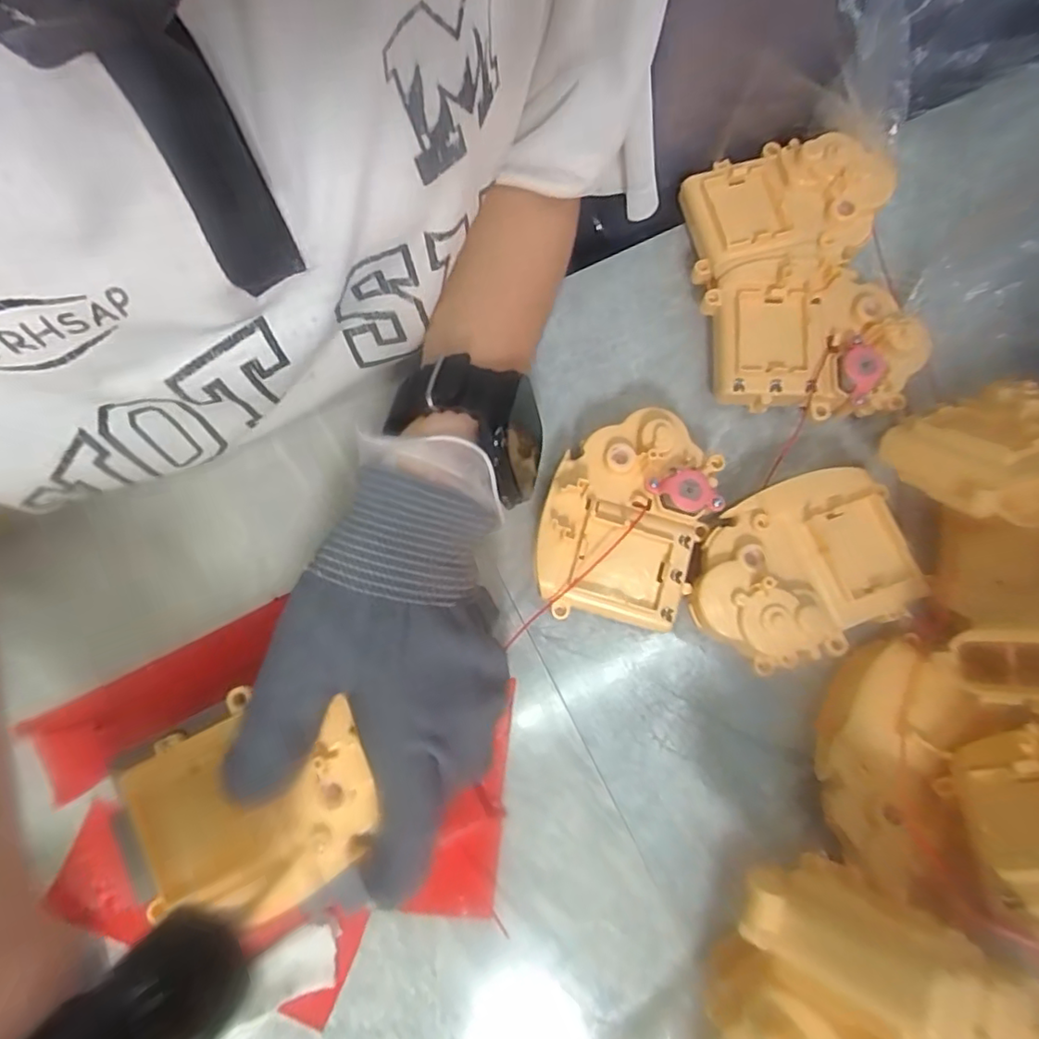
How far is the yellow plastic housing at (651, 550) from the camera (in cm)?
28.0
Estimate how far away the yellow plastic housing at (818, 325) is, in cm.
29.8
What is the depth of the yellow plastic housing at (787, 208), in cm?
31.5
